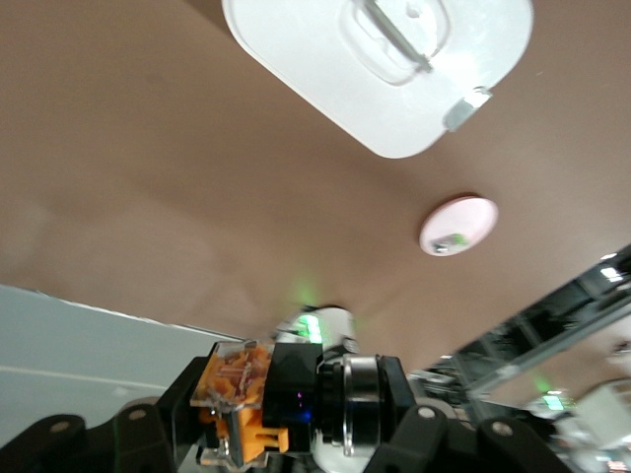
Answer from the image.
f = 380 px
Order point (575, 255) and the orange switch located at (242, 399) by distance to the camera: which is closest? orange switch located at (242, 399)
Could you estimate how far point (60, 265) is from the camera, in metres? 0.706
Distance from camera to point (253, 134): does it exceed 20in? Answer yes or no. Yes.
